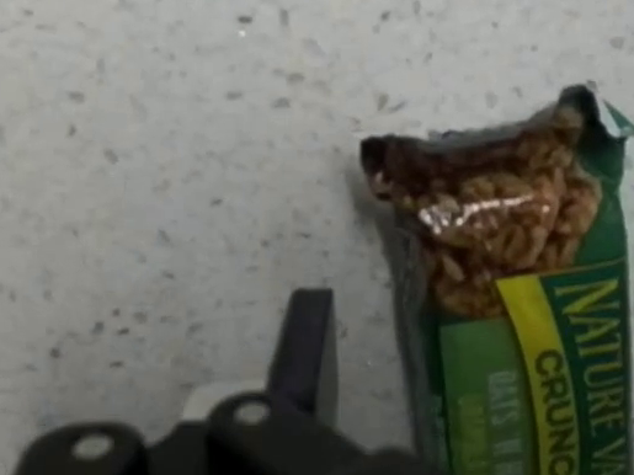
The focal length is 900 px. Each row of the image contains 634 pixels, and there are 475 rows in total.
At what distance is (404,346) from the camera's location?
7.57 inches

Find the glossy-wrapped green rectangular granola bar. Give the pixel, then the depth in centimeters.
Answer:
(529,390), 17.2 centimeters

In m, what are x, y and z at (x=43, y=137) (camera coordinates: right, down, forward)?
(-0.052, -0.019, 0.180)

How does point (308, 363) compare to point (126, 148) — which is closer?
point (308, 363)

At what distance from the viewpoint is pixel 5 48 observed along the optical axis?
0.575 ft

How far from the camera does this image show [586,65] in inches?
6.98

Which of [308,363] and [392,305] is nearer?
[308,363]

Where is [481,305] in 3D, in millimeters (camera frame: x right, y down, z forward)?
(31, 13, 166)

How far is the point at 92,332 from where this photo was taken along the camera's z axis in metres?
0.191

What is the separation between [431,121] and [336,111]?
1.9 cm

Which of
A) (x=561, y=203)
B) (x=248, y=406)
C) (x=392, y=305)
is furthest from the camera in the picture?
(x=392, y=305)

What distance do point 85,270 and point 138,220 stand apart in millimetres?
15

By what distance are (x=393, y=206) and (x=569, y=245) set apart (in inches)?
1.32

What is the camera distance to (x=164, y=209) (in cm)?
18.4

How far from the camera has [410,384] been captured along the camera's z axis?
7.60 inches

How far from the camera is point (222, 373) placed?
19.3 cm

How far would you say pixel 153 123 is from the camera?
0.587ft

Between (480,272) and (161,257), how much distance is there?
0.213 ft
